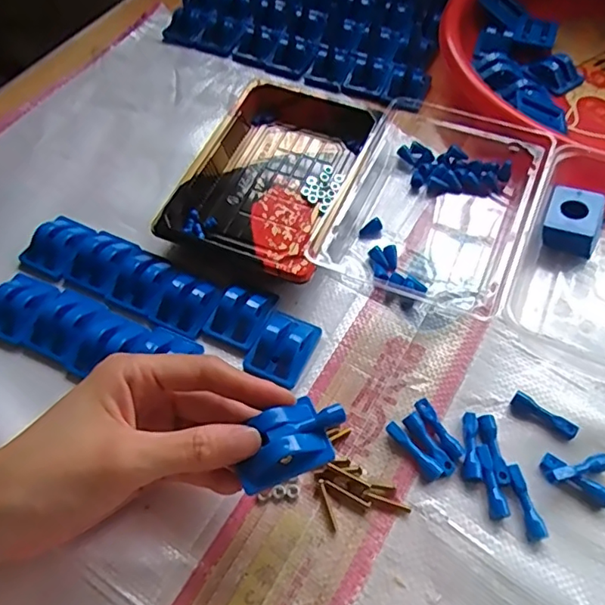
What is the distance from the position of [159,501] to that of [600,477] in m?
0.23

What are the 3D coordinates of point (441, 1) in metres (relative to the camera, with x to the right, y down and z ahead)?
(0.128, -0.277, 0.515)

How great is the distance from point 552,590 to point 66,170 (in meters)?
0.41

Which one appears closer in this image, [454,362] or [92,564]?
[92,564]

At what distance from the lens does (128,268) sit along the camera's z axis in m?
0.36

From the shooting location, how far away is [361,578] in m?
0.27

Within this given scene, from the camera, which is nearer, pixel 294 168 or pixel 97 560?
pixel 97 560

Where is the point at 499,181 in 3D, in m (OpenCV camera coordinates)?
(0.147, -0.090, 0.418)

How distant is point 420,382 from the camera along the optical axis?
330 millimetres

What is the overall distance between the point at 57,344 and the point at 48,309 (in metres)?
0.02

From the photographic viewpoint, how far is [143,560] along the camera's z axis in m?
0.28

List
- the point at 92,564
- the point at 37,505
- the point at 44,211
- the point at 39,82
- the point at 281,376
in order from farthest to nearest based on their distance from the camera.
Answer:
the point at 39,82 > the point at 44,211 > the point at 281,376 > the point at 92,564 > the point at 37,505

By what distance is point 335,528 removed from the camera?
0.29 meters

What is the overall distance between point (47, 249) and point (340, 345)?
20.6 cm

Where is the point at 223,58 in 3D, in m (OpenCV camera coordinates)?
(-0.072, -0.223, 0.512)

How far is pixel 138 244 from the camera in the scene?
38.5cm

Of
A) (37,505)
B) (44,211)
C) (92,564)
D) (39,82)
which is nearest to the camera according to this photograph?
(37,505)

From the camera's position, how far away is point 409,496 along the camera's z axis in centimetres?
29.2

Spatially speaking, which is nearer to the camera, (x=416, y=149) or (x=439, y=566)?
(x=439, y=566)

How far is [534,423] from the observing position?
1.038 ft

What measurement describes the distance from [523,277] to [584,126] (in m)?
0.17

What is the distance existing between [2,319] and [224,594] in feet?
0.70

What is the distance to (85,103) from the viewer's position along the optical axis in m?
0.47
